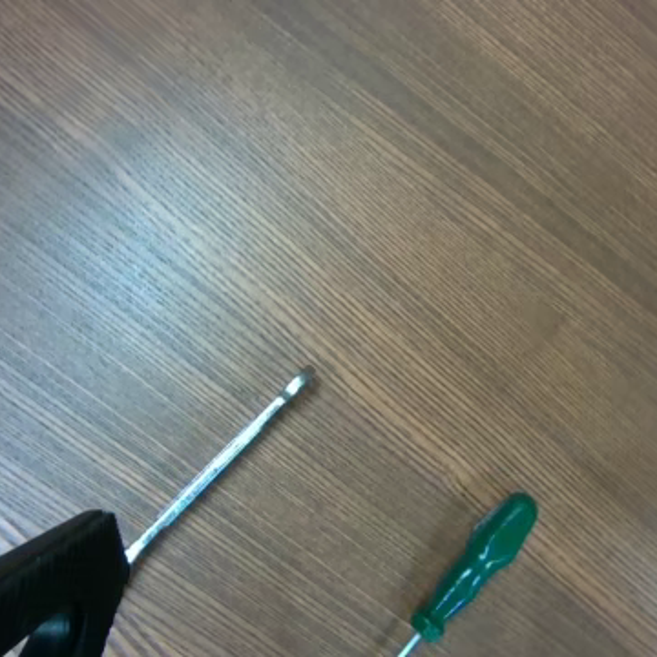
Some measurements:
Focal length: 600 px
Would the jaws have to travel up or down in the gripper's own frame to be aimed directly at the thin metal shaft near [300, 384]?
Down

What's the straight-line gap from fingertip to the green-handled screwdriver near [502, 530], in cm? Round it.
17 cm

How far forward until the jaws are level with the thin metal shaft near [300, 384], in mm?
151 mm

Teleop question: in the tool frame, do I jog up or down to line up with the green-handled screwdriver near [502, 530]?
Down

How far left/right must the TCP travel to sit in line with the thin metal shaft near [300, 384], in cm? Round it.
Left: 5 cm

